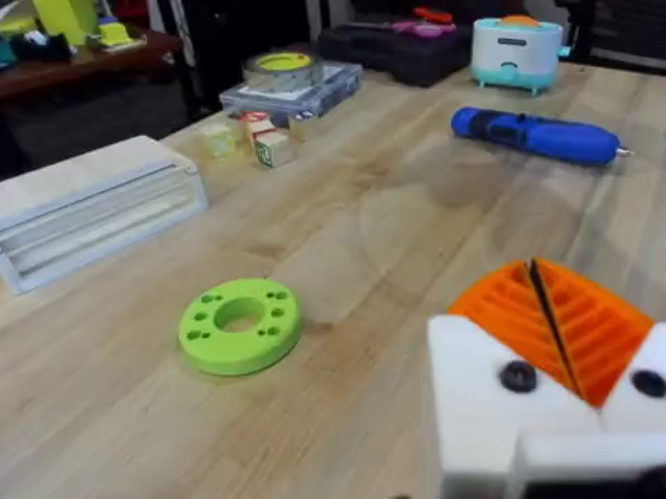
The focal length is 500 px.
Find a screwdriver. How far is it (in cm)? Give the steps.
Position in the image: (576, 143)
Endpoints: (538, 153), (543, 119)
Apparent size = √((543 - 538)² + (153 - 119)²) = 34 px
Actual size ≈ 4.0 cm
Depth = focal length · actual size / apparent size = 500 · 4.0 / 34 = 58.8 cm
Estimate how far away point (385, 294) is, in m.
0.43
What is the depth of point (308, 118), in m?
0.65
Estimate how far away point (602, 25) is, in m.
1.64
